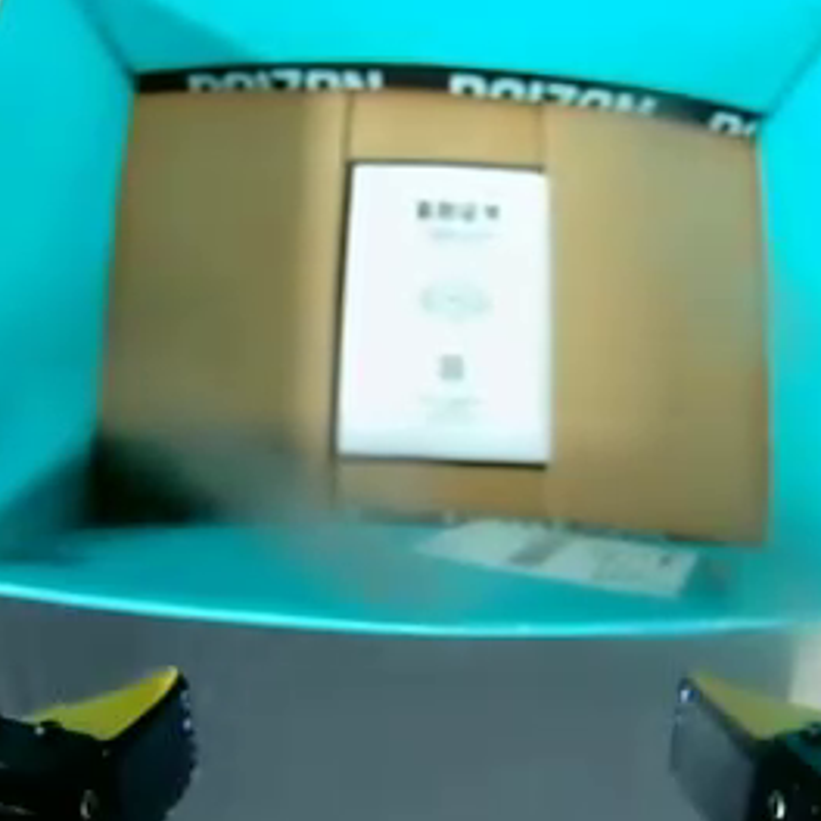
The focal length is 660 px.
[request] Am I right that the white label at 446,315 is wider than 0.04 metres? Return a boolean.
[reply] true
[request] Not the pixel distance, the real one: how far is the white label at 446,315 from the teal shoebox at 440,570, in metres? Number only.
[reply] 0.15
[request] Compare the depth of the white label at 446,315 and the teal shoebox at 440,570. Which is farther?
[reply] white label
